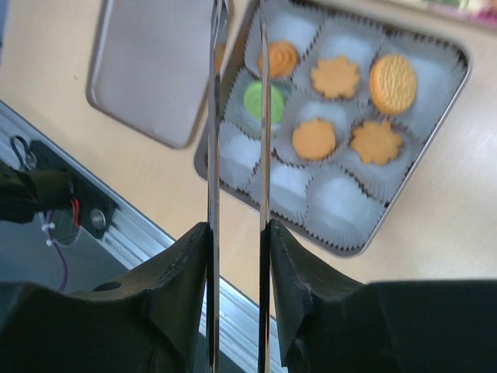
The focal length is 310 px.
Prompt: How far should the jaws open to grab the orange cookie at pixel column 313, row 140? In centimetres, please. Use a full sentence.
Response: The span of the orange cookie at pixel column 313, row 140 from edge to edge is 4.0 centimetres.

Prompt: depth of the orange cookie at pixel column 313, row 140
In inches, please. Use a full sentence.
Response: The orange cookie at pixel column 313, row 140 appears at a camera distance of 11.6 inches.

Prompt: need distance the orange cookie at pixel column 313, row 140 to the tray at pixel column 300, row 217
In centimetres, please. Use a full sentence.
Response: The actual distance between the orange cookie at pixel column 313, row 140 and the tray at pixel column 300, row 217 is close to 7.6 centimetres.

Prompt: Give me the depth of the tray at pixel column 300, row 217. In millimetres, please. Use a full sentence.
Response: The range from the camera to the tray at pixel column 300, row 217 is 303 millimetres.

